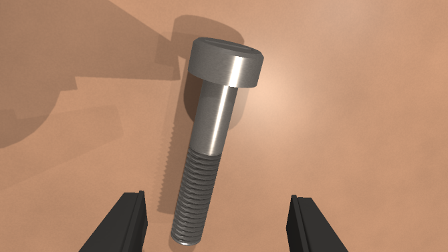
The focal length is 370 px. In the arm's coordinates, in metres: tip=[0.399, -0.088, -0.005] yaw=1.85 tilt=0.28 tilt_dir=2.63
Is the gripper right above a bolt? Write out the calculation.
Bolt: at (210, 126)
Going straight down, the gripper lands at: (187, 117)
Error right in the image: about 0.006 m
Error up in the image: about 0.004 m
Image right, in the arm's axes = (cos(yaw), sin(yaw)) = (cos(1.85), sin(1.85)) = (-0.276, 0.961)
Image up, in the arm's axes = (-sin(yaw), cos(yaw)) = (-0.961, -0.276)
Move = error right * image right + error up * image up = 0.006 * (-0.276, 0.961) + 0.004 * (-0.961, -0.276) = (-0.005, 0.005) m
Target = tip + move = (0.399, -0.088) + (-0.005, 0.005) = (0.394, -0.083) m
Length of the move = sqrt((-0.005)^2 + 0.005^2) = 0.007 m
Lined up (within 0.02 m)? 0.007 < 0.02, so yes
